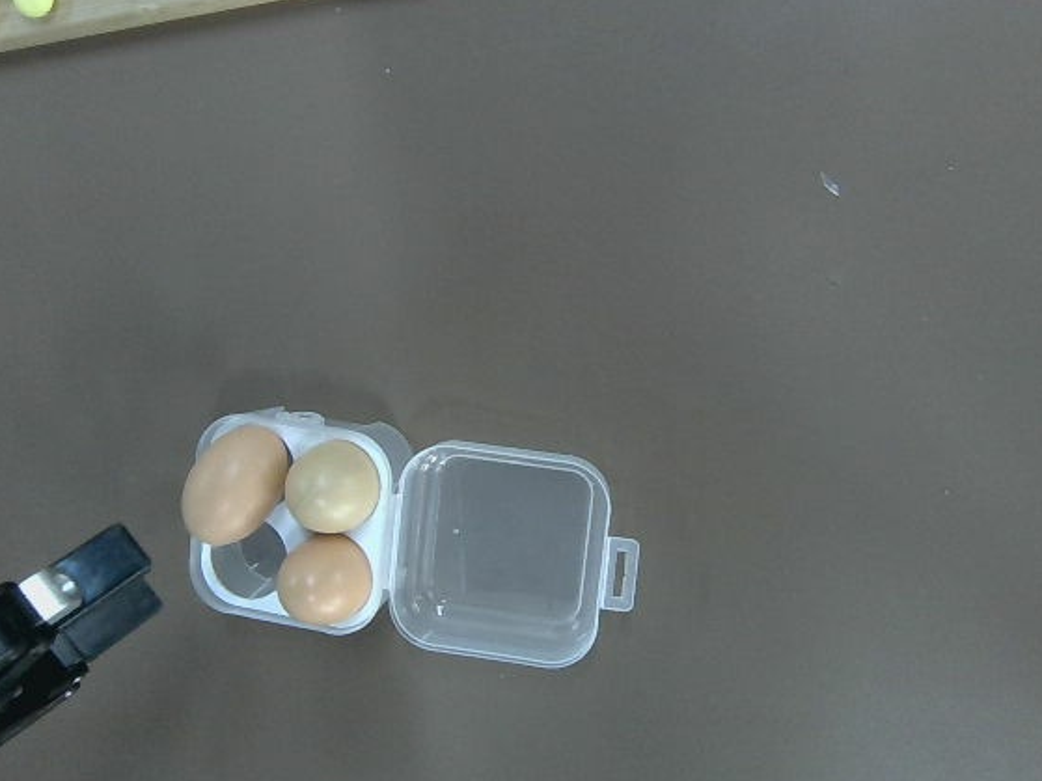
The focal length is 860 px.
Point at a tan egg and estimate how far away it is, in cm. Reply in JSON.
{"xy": [233, 491], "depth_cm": 40.3}
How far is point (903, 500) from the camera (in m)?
0.41
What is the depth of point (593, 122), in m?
0.41
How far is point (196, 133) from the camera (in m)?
0.45
